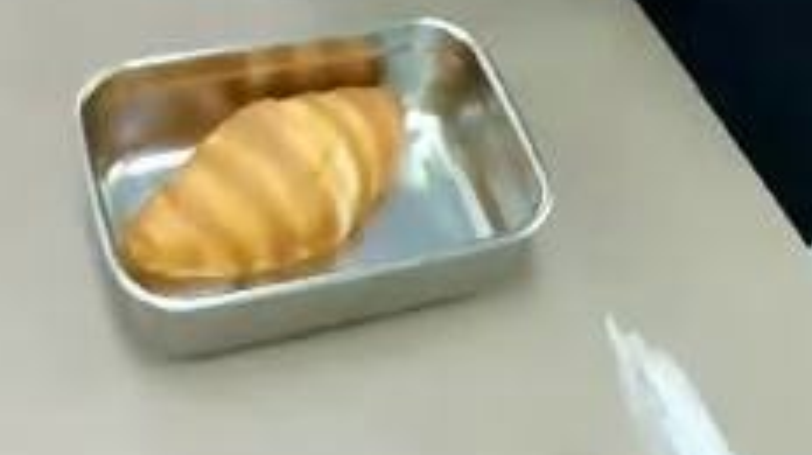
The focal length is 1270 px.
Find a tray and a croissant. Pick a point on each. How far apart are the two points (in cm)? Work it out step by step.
Tray: at (463, 110), depth ≈ 59.3 cm
Croissant: at (292, 173), depth ≈ 52.7 cm
Difference across the image ≈ 7.7 cm
Depth difference = 59.3 − 52.7 = 6.6 cm
Total distance = √(difference across the image² + depth difference²) = √(7.7² + 6.6²) = 10.1 cm
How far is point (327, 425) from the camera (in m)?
0.507
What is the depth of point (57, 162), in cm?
55.6
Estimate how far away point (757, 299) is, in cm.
58.6
